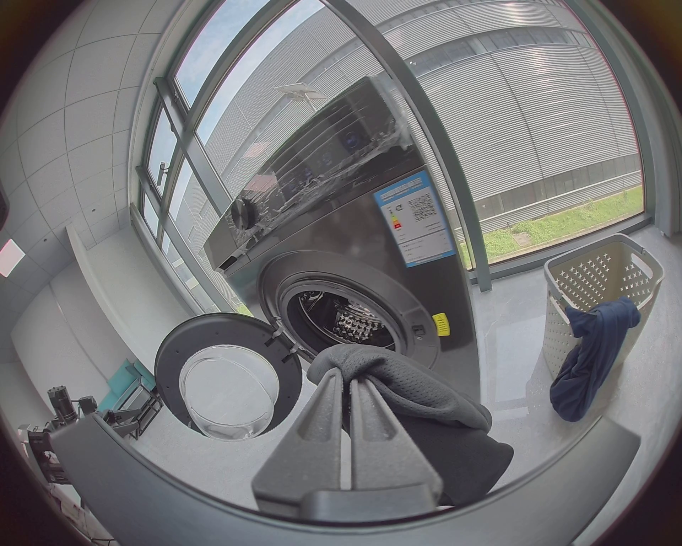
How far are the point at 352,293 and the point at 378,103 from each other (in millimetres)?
275

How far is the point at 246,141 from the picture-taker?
1.03 m

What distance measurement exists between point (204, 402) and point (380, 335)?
0.56m

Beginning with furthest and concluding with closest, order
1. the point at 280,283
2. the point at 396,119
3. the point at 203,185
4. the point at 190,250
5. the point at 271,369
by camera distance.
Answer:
the point at 190,250
the point at 203,185
the point at 271,369
the point at 280,283
the point at 396,119

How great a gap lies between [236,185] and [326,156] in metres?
1.44

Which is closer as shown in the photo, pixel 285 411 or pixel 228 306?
pixel 285 411

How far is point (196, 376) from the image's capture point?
383mm

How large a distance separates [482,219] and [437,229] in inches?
34.80

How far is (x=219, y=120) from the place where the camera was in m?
1.00

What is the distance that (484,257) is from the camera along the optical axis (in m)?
0.74

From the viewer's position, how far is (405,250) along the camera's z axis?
0.23 metres

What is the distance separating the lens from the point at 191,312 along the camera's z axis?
2.96 m

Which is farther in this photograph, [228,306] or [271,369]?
[228,306]

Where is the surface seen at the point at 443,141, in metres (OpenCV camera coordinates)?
(0.415, -0.530, 0.589)

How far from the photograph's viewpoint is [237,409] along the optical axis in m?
0.42

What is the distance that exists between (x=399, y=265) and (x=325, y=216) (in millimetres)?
124

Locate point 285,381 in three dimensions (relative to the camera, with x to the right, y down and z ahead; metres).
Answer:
(-0.173, 0.343, 0.513)

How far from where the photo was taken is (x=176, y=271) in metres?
2.67

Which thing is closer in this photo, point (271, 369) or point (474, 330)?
point (474, 330)

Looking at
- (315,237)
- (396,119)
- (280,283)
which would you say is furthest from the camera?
(280,283)

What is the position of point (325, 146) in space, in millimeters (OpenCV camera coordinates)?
(-18, -152, 197)

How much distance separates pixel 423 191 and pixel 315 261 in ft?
0.66

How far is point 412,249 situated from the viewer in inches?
9.05
